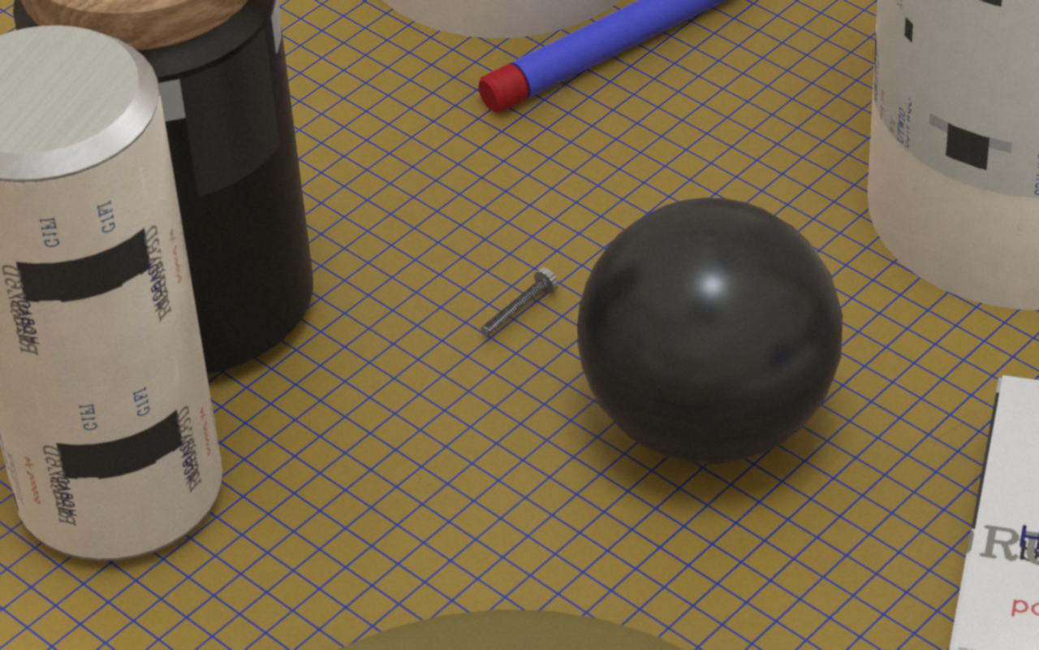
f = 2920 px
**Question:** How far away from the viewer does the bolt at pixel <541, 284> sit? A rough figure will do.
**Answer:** 79 cm

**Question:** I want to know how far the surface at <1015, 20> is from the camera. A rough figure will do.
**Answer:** 72 cm

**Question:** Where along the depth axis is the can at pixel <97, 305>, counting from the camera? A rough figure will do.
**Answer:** 67 cm

